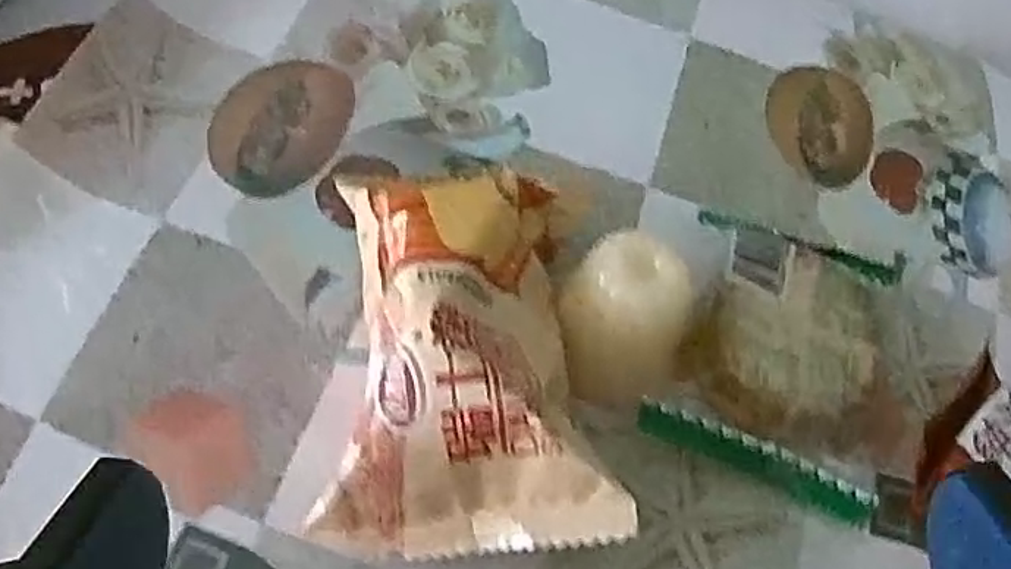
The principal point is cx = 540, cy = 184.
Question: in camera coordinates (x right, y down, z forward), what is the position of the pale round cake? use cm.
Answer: 1.9, 2.3, 20.6

